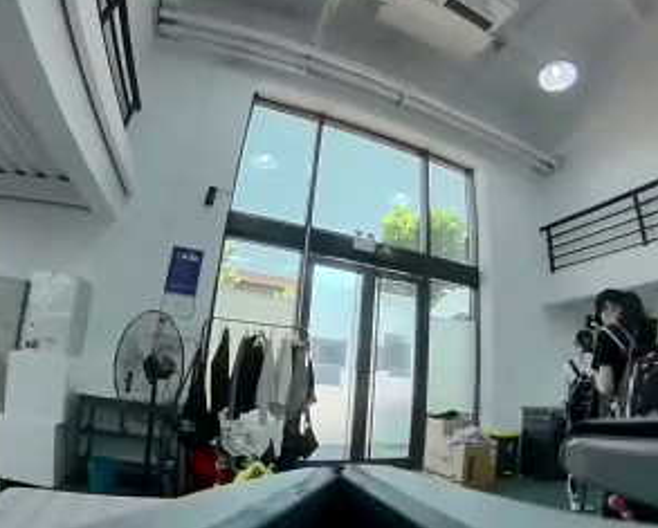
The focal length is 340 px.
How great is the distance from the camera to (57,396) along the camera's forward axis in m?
1.970

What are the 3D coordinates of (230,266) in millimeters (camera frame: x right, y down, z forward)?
(-1030, 13, 3445)

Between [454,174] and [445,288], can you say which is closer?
[445,288]

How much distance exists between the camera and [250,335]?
290.9 centimetres

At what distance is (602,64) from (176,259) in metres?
6.475

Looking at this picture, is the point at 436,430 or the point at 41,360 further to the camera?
the point at 436,430

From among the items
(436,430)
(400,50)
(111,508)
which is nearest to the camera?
(111,508)

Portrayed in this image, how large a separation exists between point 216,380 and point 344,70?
150.25 inches

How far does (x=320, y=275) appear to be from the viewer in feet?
12.560

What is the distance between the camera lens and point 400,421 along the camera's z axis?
3649 millimetres

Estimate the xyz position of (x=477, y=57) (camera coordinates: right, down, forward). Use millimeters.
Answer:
(2192, -3166, 4502)

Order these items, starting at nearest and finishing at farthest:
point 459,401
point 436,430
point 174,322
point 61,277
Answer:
point 61,277 → point 174,322 → point 436,430 → point 459,401

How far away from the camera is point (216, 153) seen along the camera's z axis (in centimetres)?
345.3

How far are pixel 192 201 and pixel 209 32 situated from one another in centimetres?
209.0

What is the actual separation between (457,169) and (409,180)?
97.2 cm

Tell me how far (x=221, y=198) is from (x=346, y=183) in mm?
1651

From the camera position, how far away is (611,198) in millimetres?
3895

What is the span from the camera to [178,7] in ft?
11.185

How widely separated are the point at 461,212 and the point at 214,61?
3.909 metres

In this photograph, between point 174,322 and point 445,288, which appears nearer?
point 174,322

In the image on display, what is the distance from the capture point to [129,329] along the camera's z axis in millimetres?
2628

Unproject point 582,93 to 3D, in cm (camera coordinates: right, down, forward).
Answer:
(411.1, -292.1, 452.1)

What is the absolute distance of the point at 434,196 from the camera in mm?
4733
